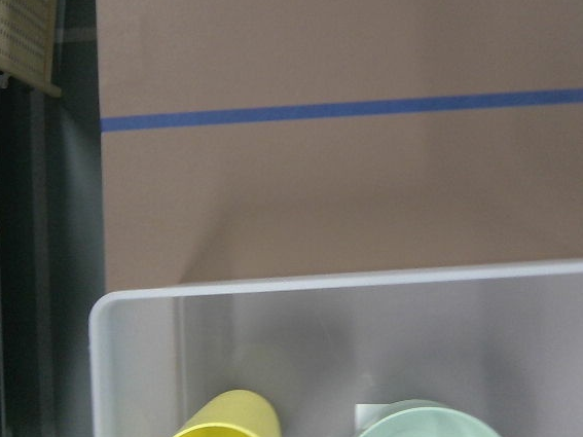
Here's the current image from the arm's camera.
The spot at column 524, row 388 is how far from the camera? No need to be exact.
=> 33 centimetres
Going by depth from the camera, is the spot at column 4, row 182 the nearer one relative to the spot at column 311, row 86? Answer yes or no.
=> no
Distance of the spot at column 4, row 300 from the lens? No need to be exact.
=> 121 centimetres
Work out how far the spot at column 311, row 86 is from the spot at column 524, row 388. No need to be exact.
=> 26 centimetres
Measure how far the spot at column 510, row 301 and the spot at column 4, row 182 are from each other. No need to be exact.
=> 125 centimetres
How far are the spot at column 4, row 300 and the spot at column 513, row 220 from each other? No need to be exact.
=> 125 centimetres
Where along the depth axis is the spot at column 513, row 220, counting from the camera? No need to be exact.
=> 33 centimetres
